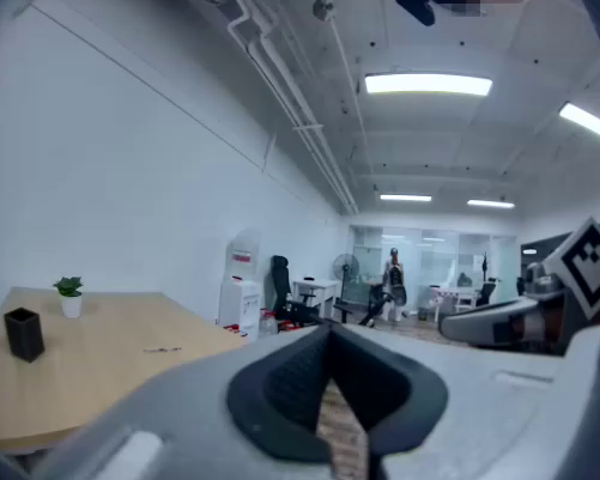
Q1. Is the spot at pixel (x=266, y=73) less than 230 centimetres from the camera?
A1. yes

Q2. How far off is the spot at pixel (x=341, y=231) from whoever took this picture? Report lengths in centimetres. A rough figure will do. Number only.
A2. 540

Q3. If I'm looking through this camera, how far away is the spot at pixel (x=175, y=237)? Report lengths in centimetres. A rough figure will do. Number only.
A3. 135

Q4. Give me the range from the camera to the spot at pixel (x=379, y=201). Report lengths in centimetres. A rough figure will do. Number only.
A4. 503

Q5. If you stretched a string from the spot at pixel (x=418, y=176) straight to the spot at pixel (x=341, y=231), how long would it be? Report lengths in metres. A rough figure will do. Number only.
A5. 2.66

